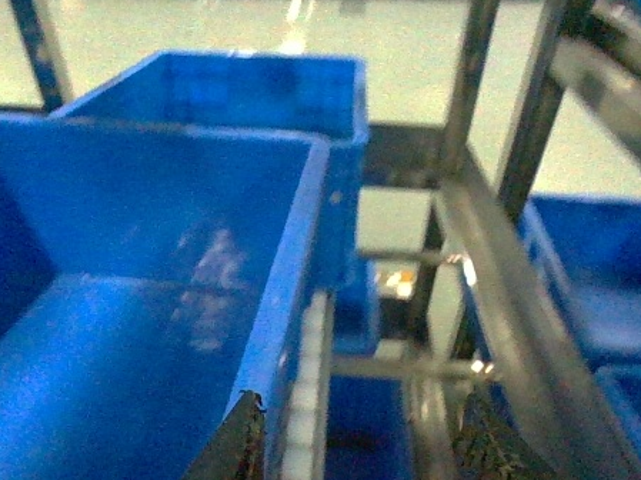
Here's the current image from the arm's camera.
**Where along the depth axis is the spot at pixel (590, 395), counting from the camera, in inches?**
18.3 inches

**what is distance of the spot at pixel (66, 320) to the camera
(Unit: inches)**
21.0 inches

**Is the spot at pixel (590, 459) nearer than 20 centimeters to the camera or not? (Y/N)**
N

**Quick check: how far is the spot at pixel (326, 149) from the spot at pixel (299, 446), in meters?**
0.241 meters

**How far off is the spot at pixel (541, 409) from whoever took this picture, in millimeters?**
491 millimeters

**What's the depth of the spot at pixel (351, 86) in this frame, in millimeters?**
886 millimeters

